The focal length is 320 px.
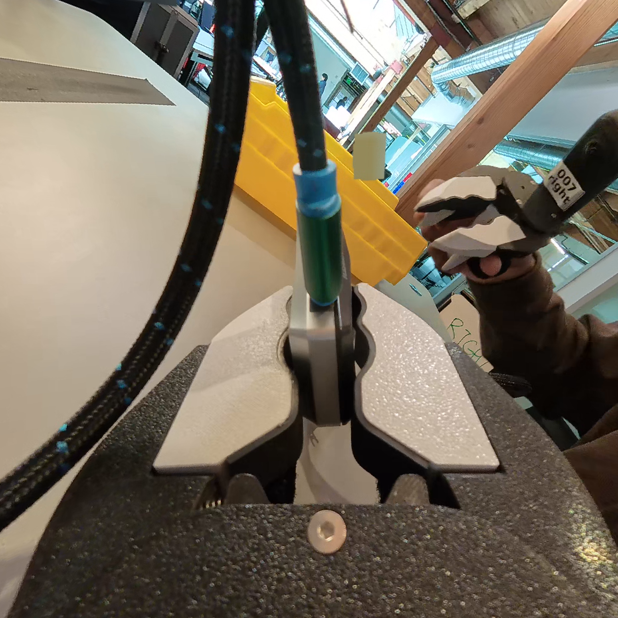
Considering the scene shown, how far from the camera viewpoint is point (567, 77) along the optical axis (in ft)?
11.493

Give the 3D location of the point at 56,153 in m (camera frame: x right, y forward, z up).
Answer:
(-0.175, 0.241, 0.109)

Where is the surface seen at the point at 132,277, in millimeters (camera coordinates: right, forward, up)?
(-105, 203, 19)

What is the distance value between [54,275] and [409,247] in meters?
0.365

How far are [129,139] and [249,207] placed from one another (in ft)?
0.426

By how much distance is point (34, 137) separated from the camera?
23.6cm

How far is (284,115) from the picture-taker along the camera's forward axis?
0.348 meters

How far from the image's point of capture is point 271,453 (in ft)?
0.228

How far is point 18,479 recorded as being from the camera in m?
0.060

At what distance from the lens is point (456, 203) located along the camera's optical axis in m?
0.278

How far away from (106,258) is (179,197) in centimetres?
12.8

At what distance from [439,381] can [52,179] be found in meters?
0.263

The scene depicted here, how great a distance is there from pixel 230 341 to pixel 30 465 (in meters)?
0.049

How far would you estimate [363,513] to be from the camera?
5.1 centimetres

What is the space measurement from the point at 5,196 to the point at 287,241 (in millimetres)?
252

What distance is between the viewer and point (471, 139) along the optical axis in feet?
4.990

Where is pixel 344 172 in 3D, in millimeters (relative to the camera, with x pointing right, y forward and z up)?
(45, 376, 160)

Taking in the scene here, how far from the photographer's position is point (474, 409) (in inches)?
2.82
